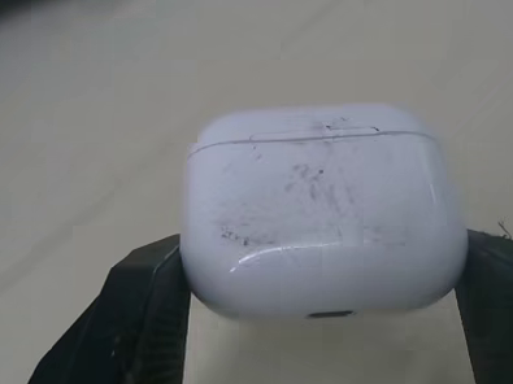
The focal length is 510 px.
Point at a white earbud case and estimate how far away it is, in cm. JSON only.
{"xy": [322, 212], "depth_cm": 8.7}
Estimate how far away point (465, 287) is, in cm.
8.8
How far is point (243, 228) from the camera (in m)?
0.086
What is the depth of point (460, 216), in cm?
8.9
